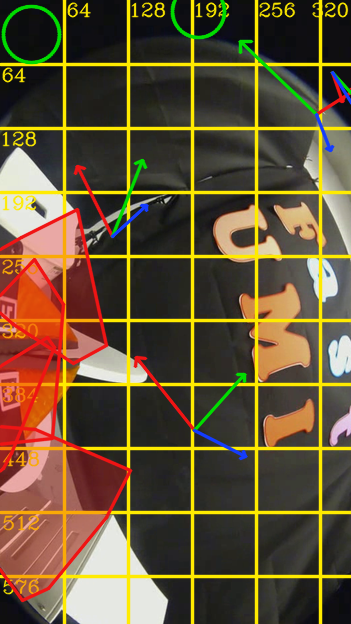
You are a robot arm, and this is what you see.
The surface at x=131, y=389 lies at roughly 0.96 m from the camera.
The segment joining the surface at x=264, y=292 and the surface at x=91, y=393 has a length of 1.09 m.
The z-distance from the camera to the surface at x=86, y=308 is 1.15 m.
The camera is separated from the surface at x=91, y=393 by 1.01 m.
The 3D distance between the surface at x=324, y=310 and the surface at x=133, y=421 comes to 1.20 m.
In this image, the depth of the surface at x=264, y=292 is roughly 0.90 m.
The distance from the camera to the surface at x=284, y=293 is 0.88 m.
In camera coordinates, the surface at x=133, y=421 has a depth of 0.92 m.
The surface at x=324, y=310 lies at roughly 0.83 m from the camera.
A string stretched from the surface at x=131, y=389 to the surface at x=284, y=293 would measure 0.92 m.
